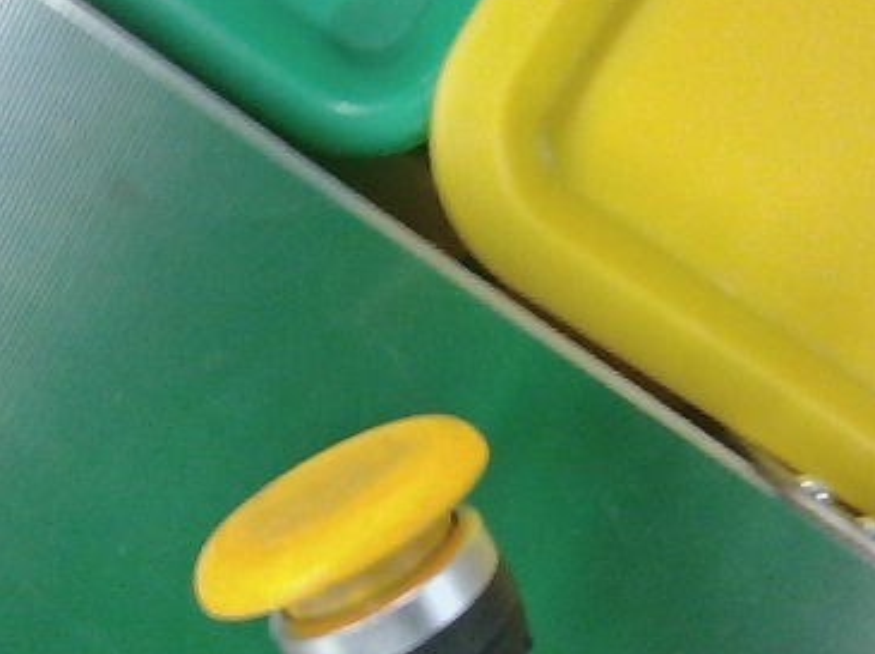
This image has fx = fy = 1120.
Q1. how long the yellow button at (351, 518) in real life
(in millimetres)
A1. 42 millimeters

